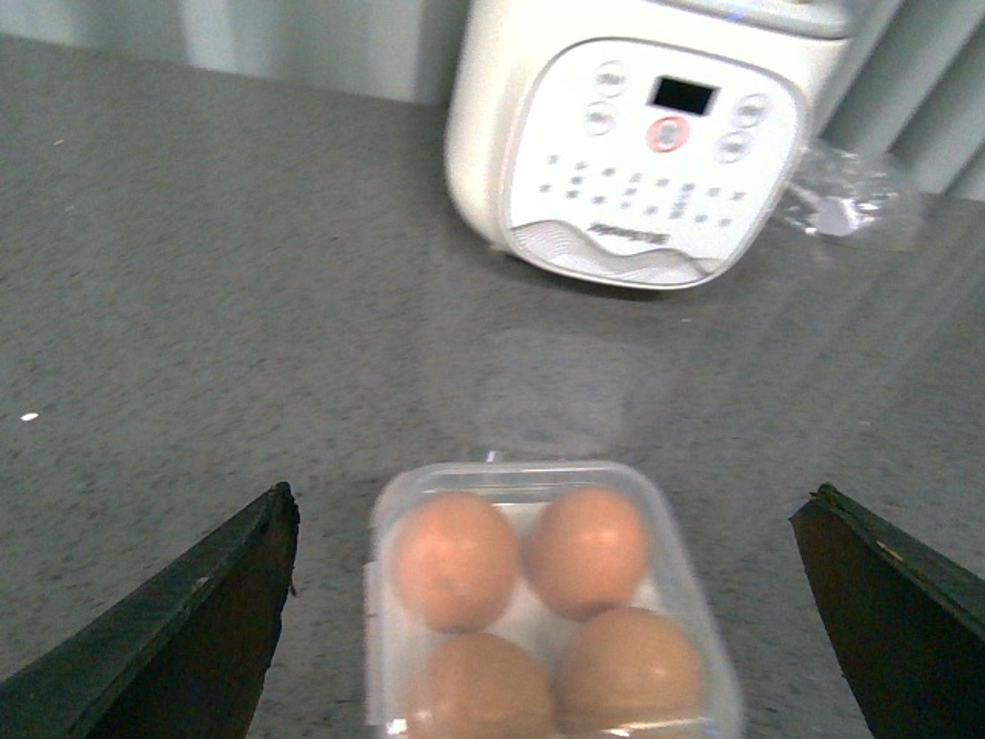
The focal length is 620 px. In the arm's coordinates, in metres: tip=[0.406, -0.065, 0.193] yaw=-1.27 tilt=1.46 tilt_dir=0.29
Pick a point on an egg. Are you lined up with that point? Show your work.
Egg: pixel (590, 542)
Going straight down, the gripper lands at: (472, 728)
Gap right in the picture ≈ 0.035 m
Gap up in the picture ≈ 0.057 m
Picture right, in the arm's axes = (cos(yaw), sin(yaw)) = (cos(-1.27), sin(-1.27)) = (0.296, -0.955)
Picture up, in the arm's axes = (-sin(yaw), cos(yaw)) = (0.955, 0.296)
Move = gap right · picture right + gap up · picture up = 0.035 · (0.296, -0.955) + 0.057 · (0.955, 0.296) = (0.065, -0.017) m
New position = tip + move = (0.406, -0.065) + (0.065, -0.017) = (0.471, -0.082) m
Length of the move = √(0.065² + (-0.017)²) = 0.067 m
Lined up (within 0.02 m)? 0.067 ≥ 0.02, so no
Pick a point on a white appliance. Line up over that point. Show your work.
White appliance: pixel (627, 134)
Going straight down, the gripper lands at: (472, 728)
Gap right in the picture ≈ 0.059 m
Gap up in the picture ≈ 0.256 m
Picture right, in the arm's axes = (cos(yaw), sin(yaw)) = (cos(-1.27), sin(-1.27)) = (0.296, -0.955)
Picture up, in the arm's axes = (-sin(yaw), cos(yaw)) = (0.955, 0.296)
Move = gap right · picture right + gap up · picture up = 0.059 · (0.296, -0.955) + 0.256 · (0.955, 0.296) = (0.262, 0.019) m
New position = tip + move = (0.406, -0.065) + (0.262, 0.019) = (0.668, -0.046) m
Length of the move = √(0.262² + 0.019²) = 0.263 m
Already lined up (within 0.02 m)? 0.263 ≥ 0.02, so no
